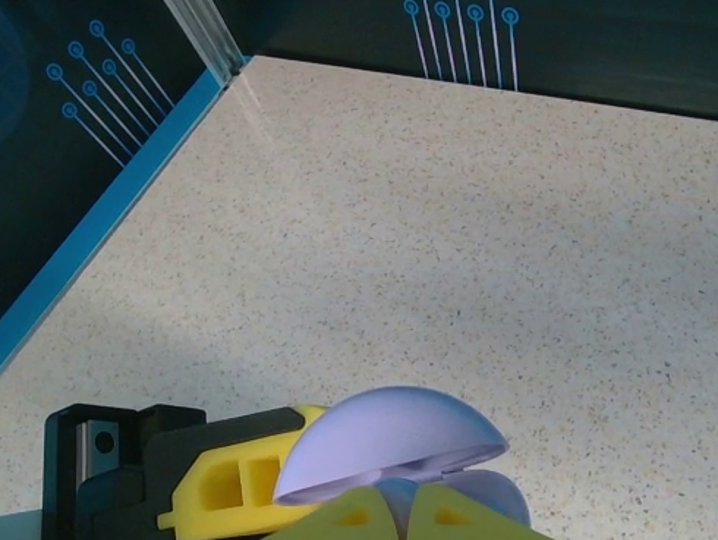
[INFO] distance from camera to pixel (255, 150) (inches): 28
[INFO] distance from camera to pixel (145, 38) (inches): 30
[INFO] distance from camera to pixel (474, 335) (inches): 19
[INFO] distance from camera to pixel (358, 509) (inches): 3
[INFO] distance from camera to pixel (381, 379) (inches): 19
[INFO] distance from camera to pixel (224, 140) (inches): 29
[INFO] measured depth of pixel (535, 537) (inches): 3
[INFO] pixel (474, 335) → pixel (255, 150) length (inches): 14
